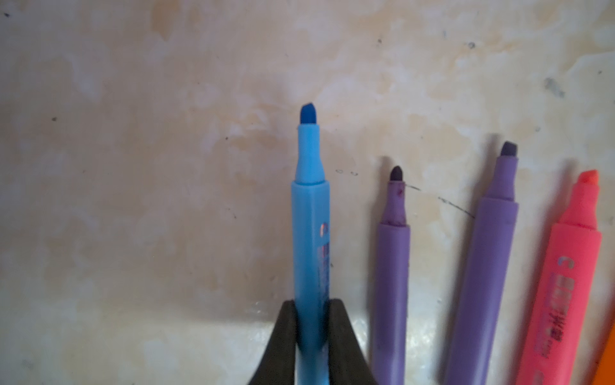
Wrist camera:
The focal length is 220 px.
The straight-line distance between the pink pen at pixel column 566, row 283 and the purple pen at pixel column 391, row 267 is 8.0cm.
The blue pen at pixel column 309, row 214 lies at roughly 7.6cm from the camera.
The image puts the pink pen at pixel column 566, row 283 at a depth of 9.8cm.
